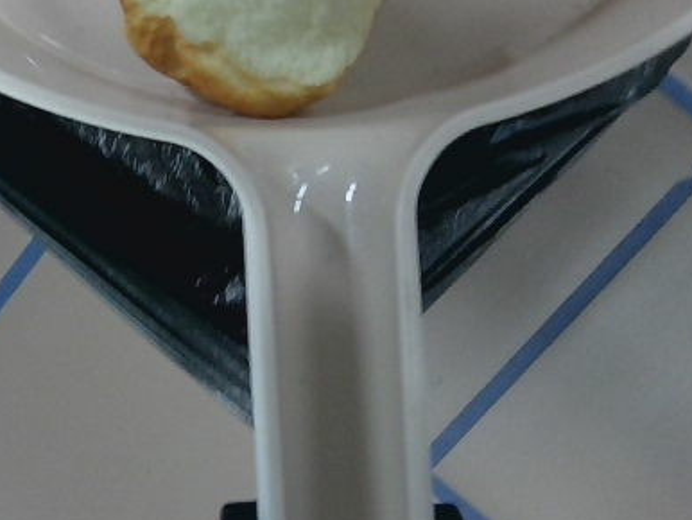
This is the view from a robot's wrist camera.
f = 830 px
Q1. Depth to the spot at pixel <99, 42>, please.
1: 0.334 m
2: 1.009 m
3: 0.580 m
4: 0.192 m
A1. 4

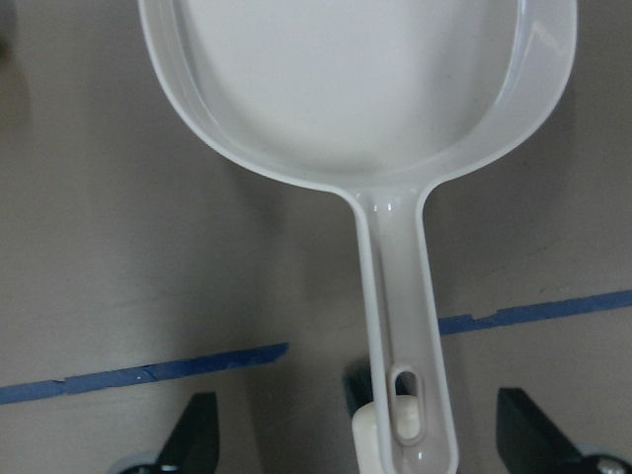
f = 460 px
Q2. Depth to the spot at pixel <389, 264>, please.
1: 0.392 m
2: 0.207 m
A2. 2

